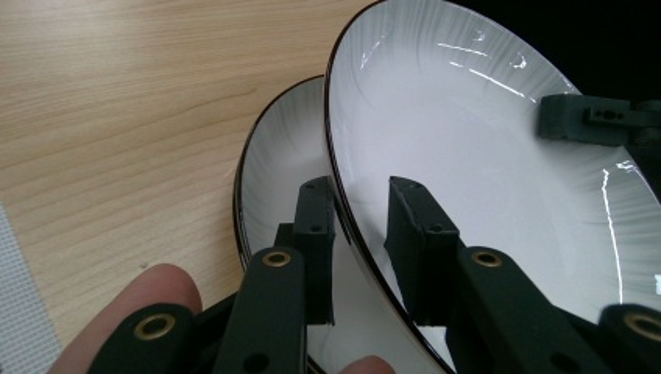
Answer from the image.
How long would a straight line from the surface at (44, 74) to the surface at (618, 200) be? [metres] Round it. Approximately 0.30 m.
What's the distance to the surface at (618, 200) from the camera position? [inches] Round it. Approximately 7 in.
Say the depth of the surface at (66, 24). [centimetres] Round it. Approximately 18 cm.
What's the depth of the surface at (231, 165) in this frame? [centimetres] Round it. Approximately 18 cm.
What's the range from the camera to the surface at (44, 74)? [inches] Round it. Approximately 6 in.
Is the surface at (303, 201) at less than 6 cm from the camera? No.
